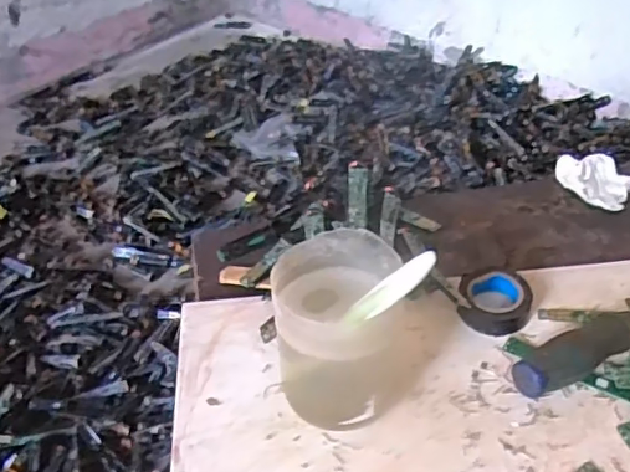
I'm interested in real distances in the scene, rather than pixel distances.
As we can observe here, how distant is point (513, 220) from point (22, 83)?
1259mm

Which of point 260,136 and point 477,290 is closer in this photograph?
point 477,290

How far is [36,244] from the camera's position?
1.21m

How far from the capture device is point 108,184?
1321 mm

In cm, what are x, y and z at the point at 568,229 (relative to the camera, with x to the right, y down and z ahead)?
(21.2, -0.6, 57.6)

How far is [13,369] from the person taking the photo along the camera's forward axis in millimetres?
989

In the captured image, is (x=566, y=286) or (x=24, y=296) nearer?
(x=566, y=286)

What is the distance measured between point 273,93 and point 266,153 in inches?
6.81

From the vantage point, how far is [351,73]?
1.51 meters

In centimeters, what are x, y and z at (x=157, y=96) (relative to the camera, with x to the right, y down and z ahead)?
(-34.5, -30.6, 151.6)

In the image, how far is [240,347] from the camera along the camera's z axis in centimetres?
47.8

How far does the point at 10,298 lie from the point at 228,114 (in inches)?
24.18

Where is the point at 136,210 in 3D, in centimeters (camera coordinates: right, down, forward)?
(-32.7, -4.7, 126.8)

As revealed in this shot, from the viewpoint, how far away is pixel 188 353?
0.47m

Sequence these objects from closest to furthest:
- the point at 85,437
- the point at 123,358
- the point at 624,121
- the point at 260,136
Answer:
the point at 85,437 → the point at 123,358 → the point at 624,121 → the point at 260,136

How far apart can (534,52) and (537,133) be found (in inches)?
6.66

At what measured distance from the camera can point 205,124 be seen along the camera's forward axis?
1458mm

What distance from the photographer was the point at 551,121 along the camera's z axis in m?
1.34

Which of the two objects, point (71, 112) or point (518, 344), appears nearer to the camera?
point (518, 344)

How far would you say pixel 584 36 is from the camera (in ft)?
4.25

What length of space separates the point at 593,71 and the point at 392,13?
455 millimetres

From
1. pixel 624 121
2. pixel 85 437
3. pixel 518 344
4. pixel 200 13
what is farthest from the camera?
pixel 200 13

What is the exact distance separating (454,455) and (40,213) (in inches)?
40.82
